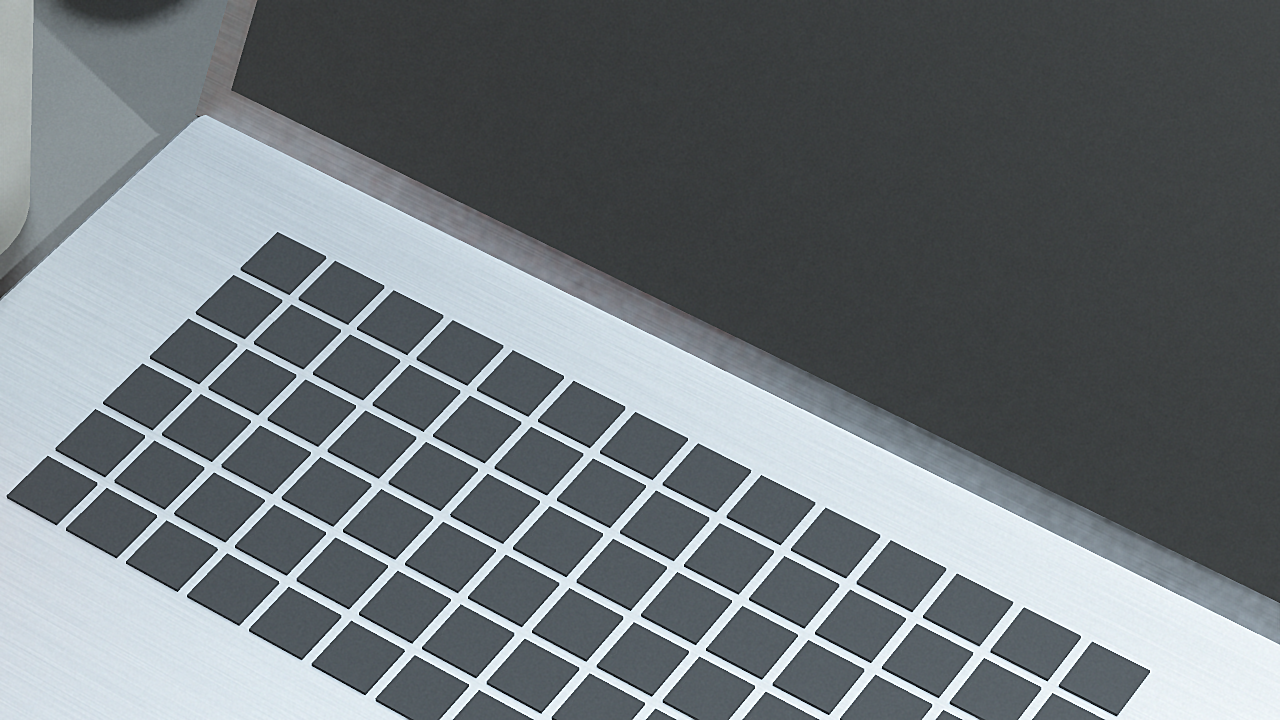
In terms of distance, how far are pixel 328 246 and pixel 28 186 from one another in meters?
0.085

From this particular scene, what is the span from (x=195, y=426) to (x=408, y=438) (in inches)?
2.13

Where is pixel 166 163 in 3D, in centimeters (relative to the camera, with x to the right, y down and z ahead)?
(-12.7, -5.3, 110.3)

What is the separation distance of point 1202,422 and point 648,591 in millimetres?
141

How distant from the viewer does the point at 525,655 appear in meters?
0.988

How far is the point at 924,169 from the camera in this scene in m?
1.017

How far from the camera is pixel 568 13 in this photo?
3.469 ft

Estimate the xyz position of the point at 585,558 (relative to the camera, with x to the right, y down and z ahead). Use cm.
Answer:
(-1.3, 4.9, 101.0)

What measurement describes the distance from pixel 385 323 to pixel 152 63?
13.3 cm

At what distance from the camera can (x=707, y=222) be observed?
104.8 cm

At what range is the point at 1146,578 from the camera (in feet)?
3.301

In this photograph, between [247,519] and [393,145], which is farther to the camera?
[393,145]

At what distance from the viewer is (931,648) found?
99.0 cm

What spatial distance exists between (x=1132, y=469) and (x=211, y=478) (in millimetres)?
229

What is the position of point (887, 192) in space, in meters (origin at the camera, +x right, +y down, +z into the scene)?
(0.062, -0.042, 1.022)

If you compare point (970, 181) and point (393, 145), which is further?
point (393, 145)

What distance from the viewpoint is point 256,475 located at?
1.027 m

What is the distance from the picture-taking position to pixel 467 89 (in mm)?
1075

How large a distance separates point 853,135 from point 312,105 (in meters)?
0.160

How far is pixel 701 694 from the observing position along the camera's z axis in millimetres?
980
